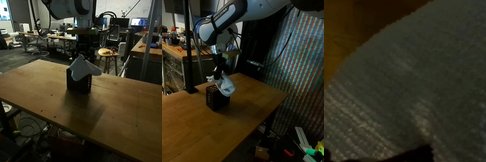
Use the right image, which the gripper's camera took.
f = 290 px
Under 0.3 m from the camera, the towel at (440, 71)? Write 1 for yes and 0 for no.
1
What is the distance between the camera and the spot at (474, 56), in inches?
5.6 in
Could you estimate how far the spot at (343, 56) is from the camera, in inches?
13.1 in
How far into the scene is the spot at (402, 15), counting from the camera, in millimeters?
334 mm
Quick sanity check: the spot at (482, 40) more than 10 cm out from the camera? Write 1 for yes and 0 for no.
1
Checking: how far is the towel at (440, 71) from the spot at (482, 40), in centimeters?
2.5 cm
